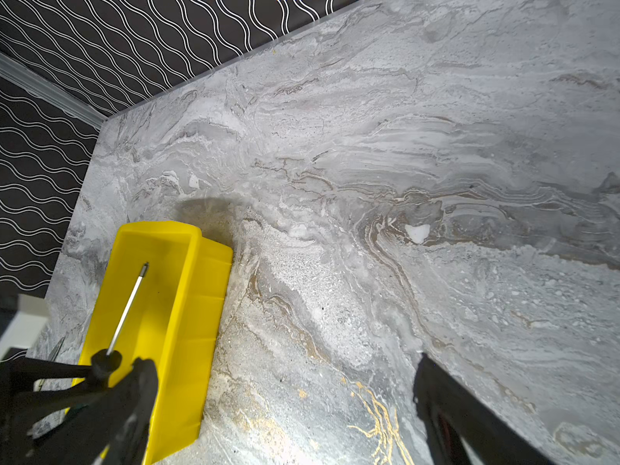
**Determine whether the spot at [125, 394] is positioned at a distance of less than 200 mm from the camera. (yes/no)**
yes

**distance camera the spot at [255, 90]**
approximately 416 mm

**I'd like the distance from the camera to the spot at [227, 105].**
approximately 441 mm

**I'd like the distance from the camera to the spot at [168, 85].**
approximately 592 mm

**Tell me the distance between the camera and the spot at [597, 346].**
approximately 191 mm

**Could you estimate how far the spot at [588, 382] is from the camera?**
approximately 189 mm

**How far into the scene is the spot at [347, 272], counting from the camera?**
approximately 277 mm

